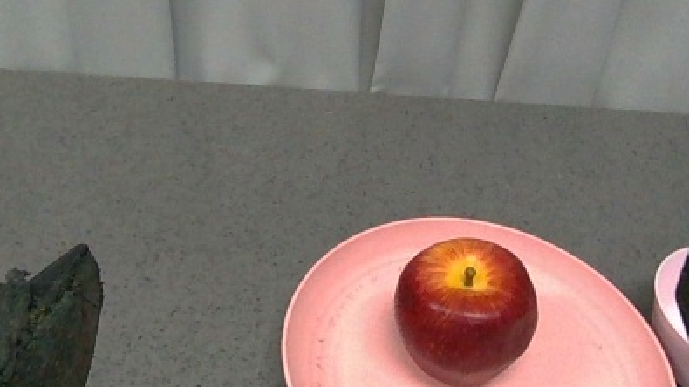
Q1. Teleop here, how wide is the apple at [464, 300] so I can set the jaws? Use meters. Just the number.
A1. 0.077

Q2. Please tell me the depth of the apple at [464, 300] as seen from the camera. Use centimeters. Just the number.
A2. 37.5

